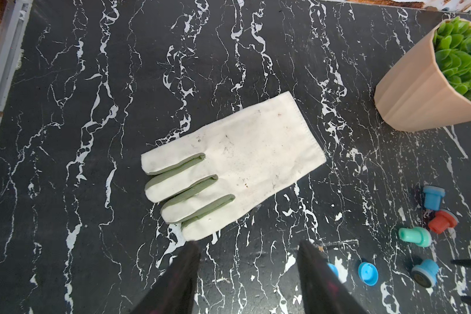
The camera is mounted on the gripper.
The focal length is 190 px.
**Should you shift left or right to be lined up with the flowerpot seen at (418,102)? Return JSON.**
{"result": "right"}

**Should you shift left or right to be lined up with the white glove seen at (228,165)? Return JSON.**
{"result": "left"}

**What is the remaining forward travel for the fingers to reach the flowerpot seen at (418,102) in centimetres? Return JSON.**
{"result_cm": 21}

